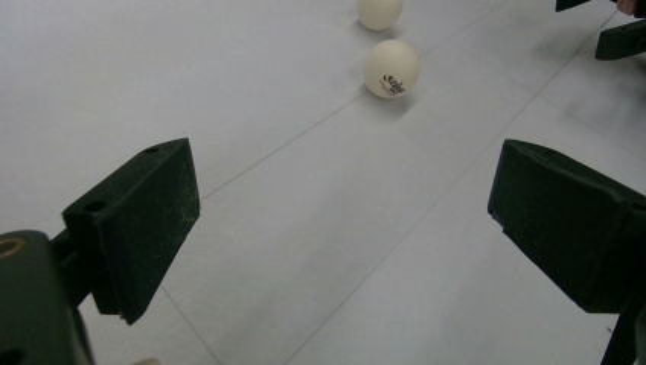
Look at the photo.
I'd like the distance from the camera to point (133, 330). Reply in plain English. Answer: That's 142 mm.
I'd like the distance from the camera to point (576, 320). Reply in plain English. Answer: That's 173 mm.
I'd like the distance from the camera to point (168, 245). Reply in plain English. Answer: That's 81 mm.
